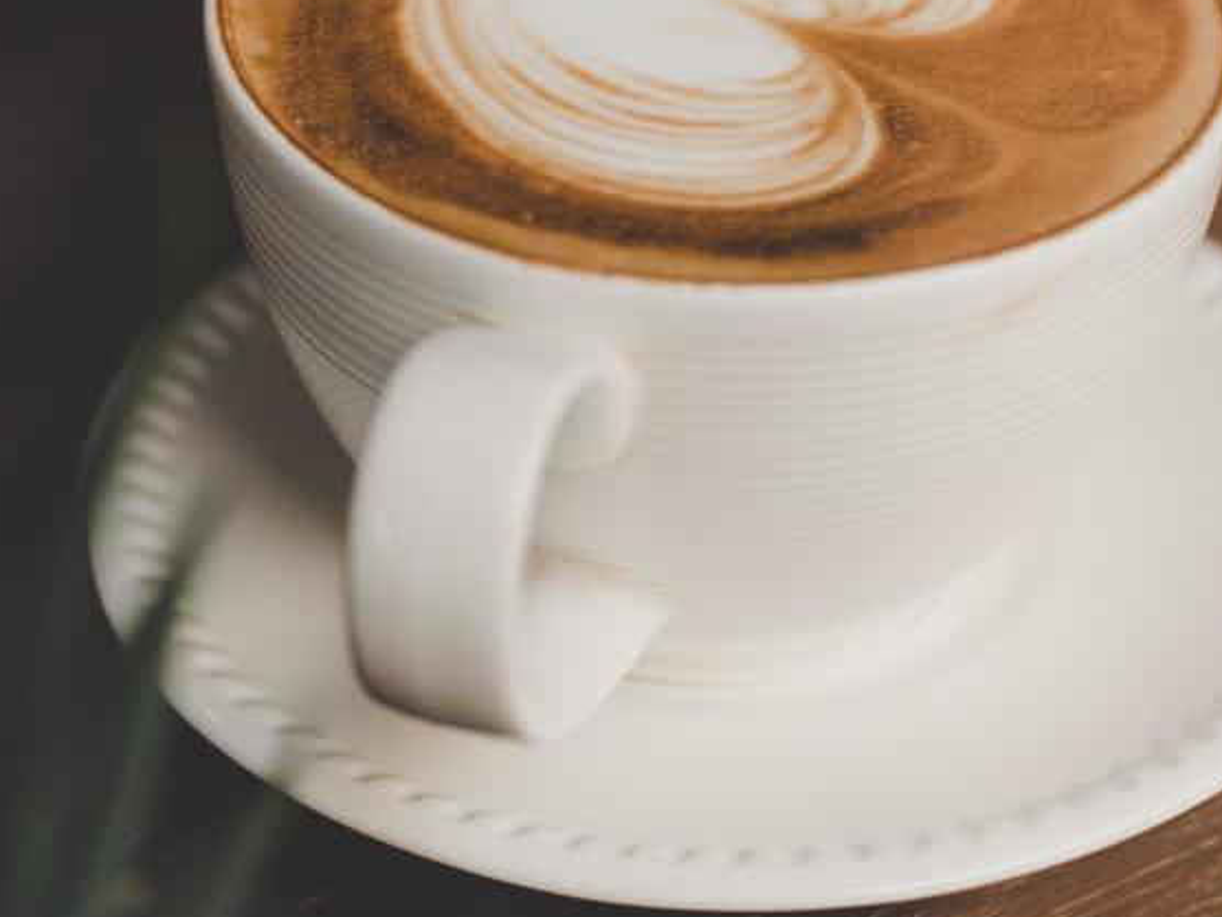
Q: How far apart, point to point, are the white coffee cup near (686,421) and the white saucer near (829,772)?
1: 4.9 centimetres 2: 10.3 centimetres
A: 1
